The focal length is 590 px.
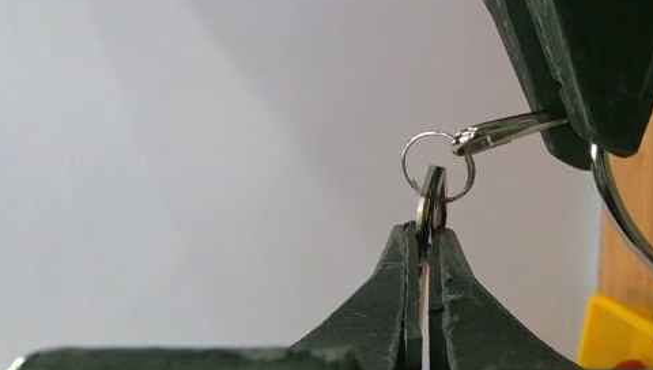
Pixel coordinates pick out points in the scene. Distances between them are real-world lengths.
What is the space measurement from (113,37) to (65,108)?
108mm

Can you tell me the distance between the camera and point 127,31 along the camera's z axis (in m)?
0.813

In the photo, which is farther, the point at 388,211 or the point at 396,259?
the point at 388,211

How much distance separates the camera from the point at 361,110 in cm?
80.2

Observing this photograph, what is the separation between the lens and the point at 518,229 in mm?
779

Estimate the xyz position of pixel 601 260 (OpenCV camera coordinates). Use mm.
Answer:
(370, 103, 744)

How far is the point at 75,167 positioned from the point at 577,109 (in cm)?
75.5

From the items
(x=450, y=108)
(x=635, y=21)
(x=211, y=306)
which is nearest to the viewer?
(x=635, y=21)

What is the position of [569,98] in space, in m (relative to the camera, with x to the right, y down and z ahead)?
(0.051, -0.018, 0.118)

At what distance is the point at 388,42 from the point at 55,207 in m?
0.470

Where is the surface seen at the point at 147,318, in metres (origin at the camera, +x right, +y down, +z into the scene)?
(-0.209, 0.160, 0.754)

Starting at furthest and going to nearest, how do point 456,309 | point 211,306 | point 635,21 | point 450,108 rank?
point 450,108 → point 211,306 → point 635,21 → point 456,309

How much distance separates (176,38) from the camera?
2.666 ft

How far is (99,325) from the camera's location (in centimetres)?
75.3

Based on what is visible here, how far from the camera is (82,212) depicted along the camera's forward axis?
0.774 metres

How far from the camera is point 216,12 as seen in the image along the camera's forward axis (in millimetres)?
820

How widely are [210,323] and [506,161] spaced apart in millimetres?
440

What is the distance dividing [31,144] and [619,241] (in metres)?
0.742

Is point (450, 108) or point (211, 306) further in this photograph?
point (450, 108)

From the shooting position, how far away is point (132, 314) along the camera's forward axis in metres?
0.755

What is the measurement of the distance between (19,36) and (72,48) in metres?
0.064

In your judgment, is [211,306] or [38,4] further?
[38,4]

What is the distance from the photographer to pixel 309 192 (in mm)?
782
